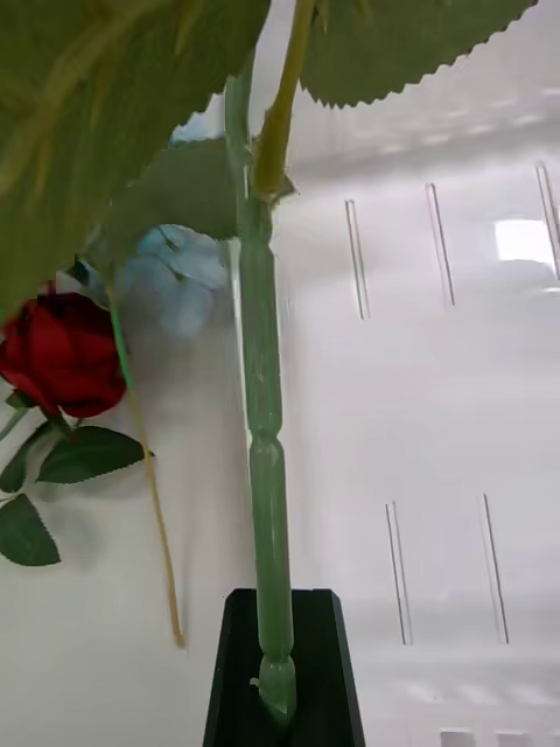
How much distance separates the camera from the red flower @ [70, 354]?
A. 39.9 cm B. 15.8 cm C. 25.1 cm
C
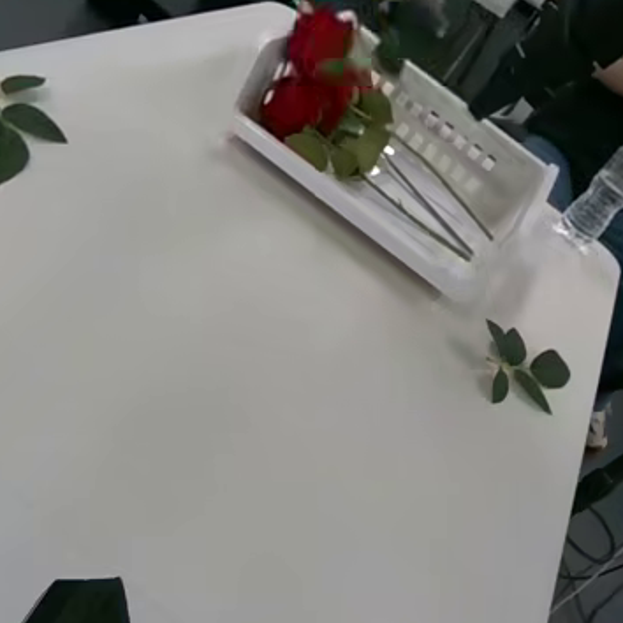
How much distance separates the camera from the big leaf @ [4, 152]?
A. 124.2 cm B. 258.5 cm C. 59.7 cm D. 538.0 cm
C
